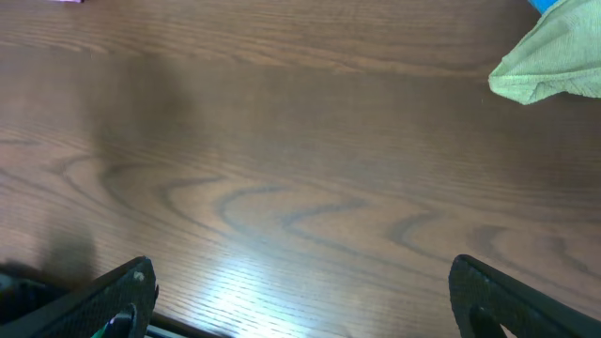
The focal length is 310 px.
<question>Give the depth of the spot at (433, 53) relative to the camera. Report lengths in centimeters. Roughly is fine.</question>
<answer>41</answer>
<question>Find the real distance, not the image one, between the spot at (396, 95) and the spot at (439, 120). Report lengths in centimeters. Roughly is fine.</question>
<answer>6</answer>
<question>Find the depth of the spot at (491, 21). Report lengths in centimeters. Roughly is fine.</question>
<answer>40</answer>
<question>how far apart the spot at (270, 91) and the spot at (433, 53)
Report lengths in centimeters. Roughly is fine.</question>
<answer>23</answer>
